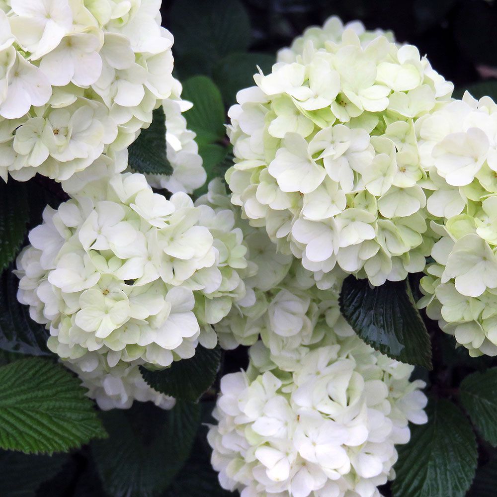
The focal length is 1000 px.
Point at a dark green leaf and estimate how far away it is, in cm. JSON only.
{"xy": [386, 319], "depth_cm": 32.9}
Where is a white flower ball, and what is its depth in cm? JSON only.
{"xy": [339, 156], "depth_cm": 30.1}
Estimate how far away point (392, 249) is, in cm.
30.5
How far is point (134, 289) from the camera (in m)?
0.306
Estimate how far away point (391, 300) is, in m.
0.330
